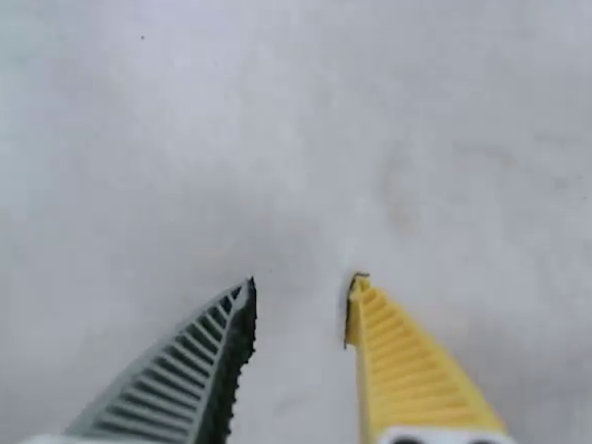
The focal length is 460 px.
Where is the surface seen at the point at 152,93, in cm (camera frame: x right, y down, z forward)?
(-4.5, -4.1, 14.6)

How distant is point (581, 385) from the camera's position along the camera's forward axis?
0.136 m

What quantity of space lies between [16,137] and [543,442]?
7.45 inches

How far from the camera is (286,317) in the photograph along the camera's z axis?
146mm

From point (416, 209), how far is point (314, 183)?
0.032 meters

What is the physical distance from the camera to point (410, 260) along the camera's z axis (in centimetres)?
14.1

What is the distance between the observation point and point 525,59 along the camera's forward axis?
0.137 meters

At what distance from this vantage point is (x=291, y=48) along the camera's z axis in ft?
0.467

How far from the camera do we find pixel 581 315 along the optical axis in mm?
136

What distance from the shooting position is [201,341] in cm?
11.3

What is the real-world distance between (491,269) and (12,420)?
16.1cm

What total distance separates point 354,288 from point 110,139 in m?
0.090

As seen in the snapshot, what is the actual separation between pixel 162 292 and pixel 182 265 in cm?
1.0

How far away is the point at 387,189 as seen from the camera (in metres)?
0.141

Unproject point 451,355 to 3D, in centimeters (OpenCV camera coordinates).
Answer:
(4.7, 4.0, 14.0)

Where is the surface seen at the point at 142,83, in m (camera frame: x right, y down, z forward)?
(-0.049, -0.044, 0.146)

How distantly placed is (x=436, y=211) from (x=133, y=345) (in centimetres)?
10.4

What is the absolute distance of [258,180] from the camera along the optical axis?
0.144 m
